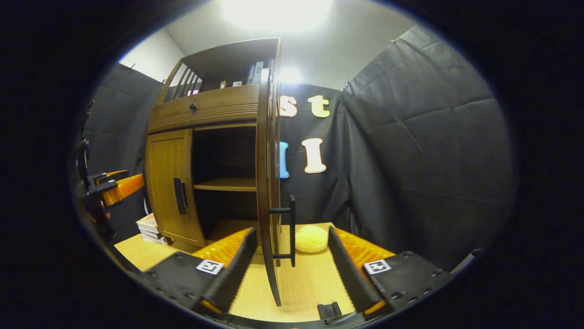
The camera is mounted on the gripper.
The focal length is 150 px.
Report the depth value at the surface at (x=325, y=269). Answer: 17.5 inches
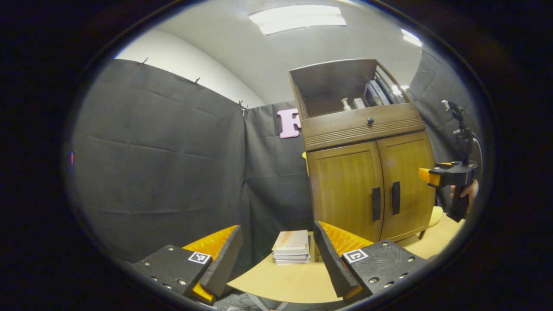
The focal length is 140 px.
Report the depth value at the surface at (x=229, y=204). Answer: 41.2 inches
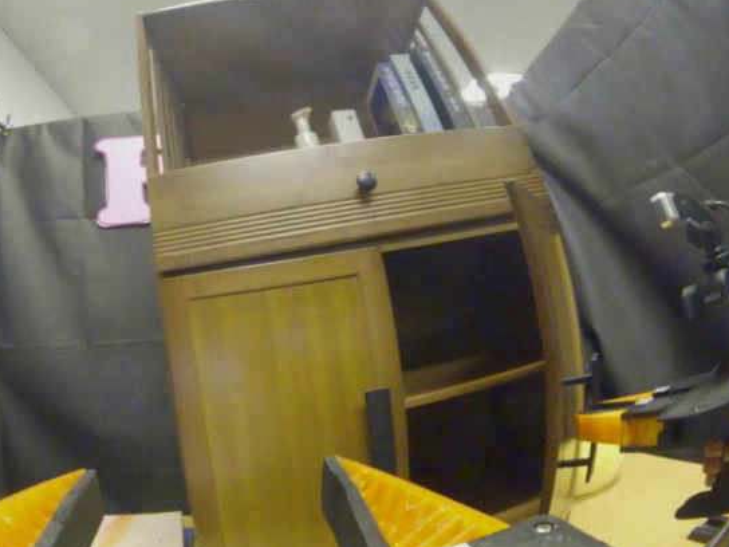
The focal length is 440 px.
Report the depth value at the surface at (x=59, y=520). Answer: 3.2 inches
